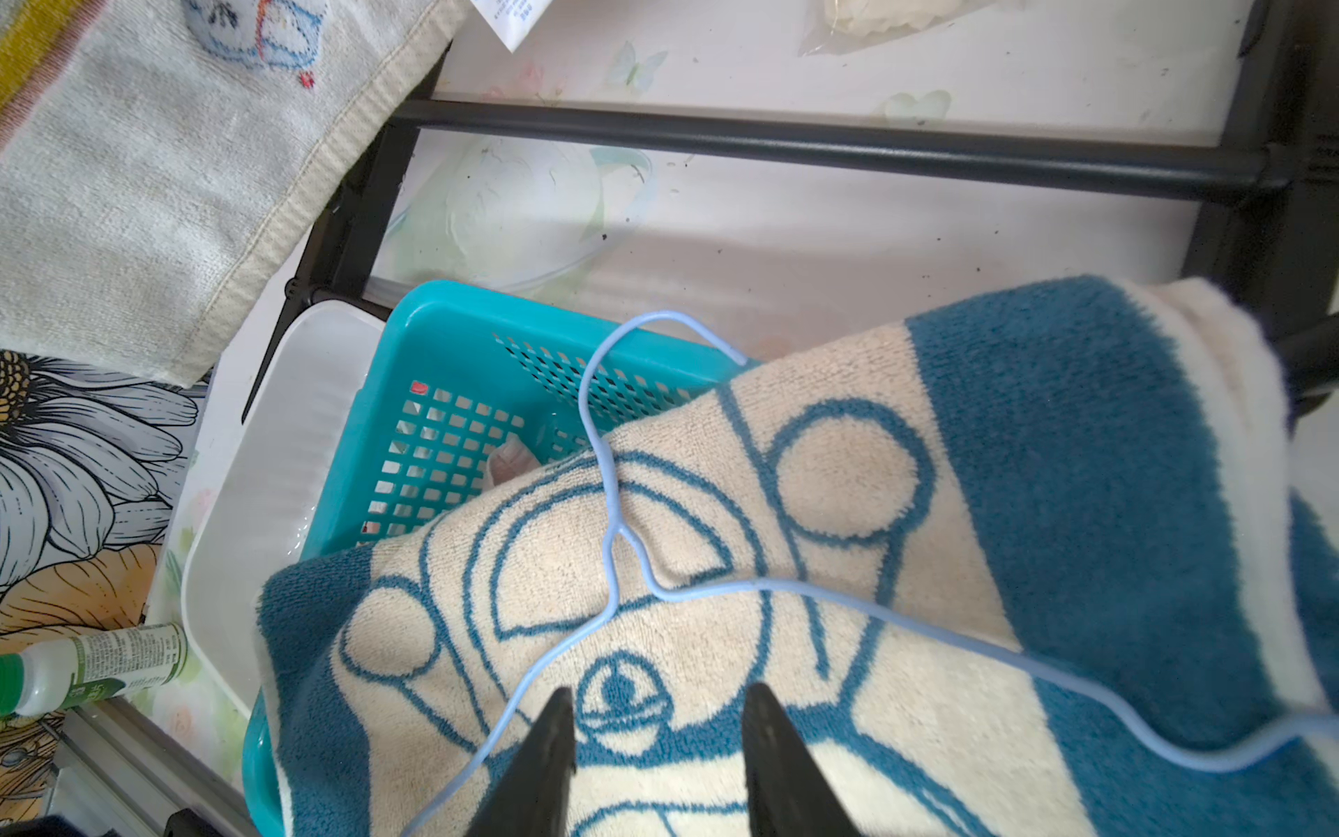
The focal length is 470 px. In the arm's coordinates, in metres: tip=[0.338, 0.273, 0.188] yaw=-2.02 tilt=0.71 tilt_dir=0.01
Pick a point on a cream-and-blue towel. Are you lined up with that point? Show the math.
Cream-and-blue towel: pixel (1015, 466)
Where the gripper would land if it went straight down: (733, 630)
Gap right in the image ≈ 0.078 m
Gap up in the image ≈ 0.048 m
Image right, in the arm's axes = (cos(yaw), sin(yaw)) = (cos(-2.02), sin(-2.02)) = (-0.434, -0.901)
Image up, in the arm's axes = (-sin(yaw), cos(yaw)) = (0.901, -0.434)
Move = gap right · image right + gap up · image up = 0.078 · (-0.434, -0.901) + 0.048 · (0.901, -0.434) = (0.009, -0.091) m
New position = tip + move = (0.338, 0.273) + (0.009, -0.091) = (0.347, 0.182) m
Distance to move = √(0.009² + (-0.091)²) = 0.091 m
Lined up (within 0.02 m)? 0.091 ≥ 0.02, so no
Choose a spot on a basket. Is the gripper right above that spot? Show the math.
Basket: pixel (476, 370)
Where the gripper would land if it went straight down: (733, 630)
Gap right in the image ≈ -0.156 m
Gap up in the image ≈ 0.112 m
Image right, in the arm's axes = (cos(yaw), sin(yaw)) = (cos(-2.02), sin(-2.02)) = (-0.434, -0.901)
Image up, in the arm's axes = (-sin(yaw), cos(yaw)) = (0.901, -0.434)
Move = gap right · image right + gap up · image up = -0.156 · (-0.434, -0.901) + 0.112 · (0.901, -0.434) = (0.169, 0.092) m
New position = tip + move = (0.338, 0.273) + (0.169, 0.092) = (0.507, 0.365) m
Distance to move = √(0.169² + 0.092²) = 0.192 m
Lined up (within 0.02 m)? 0.192 ≥ 0.02, so no
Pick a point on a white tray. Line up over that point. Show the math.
White tray: pixel (253, 530)
Where the gripper would land if it went straight down: (733, 630)
Gap right in the image ≈ -0.381 m
Gap up in the image ≈ 0.025 m
Image right, in the arm's axes = (cos(yaw), sin(yaw)) = (cos(-2.02), sin(-2.02)) = (-0.434, -0.901)
Image up, in the arm's axes = (-sin(yaw), cos(yaw)) = (0.901, -0.434)
Move = gap right · image right + gap up · image up = -0.381 · (-0.434, -0.901) + 0.025 · (0.901, -0.434) = (0.188, 0.332) m
New position = tip + move = (0.338, 0.273) + (0.188, 0.332) = (0.526, 0.605) m
Distance to move = √(0.188² + 0.332²) = 0.382 m
Already lined up (within 0.02 m)? 0.382 ≥ 0.02, so no
